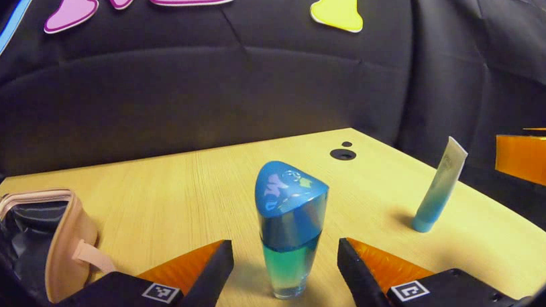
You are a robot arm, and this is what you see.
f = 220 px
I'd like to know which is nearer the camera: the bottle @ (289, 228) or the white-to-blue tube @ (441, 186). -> bottle
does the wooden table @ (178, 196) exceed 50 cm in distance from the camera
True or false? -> false
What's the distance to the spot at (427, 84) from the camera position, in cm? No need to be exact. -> 50
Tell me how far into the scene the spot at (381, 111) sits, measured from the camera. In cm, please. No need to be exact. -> 55
